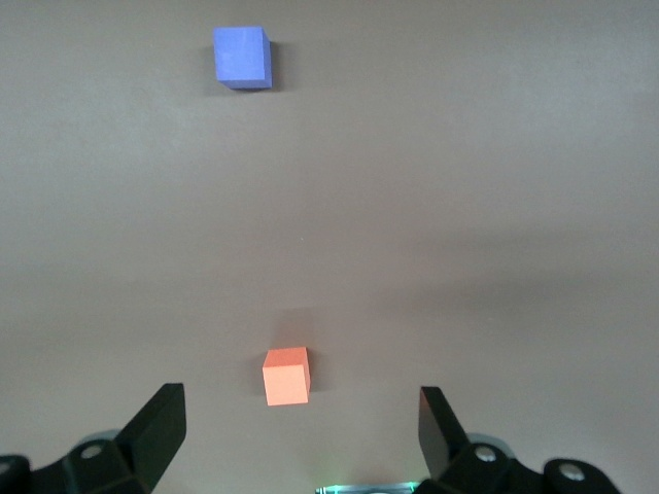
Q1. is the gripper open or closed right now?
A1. it's open, with a wide gap between the two fingers.

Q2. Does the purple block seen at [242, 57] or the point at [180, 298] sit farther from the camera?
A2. the point at [180, 298]

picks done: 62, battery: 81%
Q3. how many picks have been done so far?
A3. 62 picks

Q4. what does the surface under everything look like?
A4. plain grey with faint smudgy shading

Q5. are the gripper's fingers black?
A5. yes, they're black

